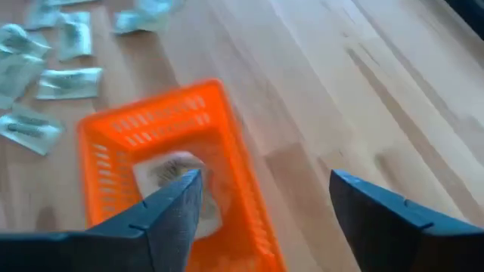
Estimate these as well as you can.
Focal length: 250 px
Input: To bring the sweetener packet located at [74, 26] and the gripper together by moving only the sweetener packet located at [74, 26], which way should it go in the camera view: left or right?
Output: right
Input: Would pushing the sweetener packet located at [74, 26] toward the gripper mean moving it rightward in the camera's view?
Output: yes
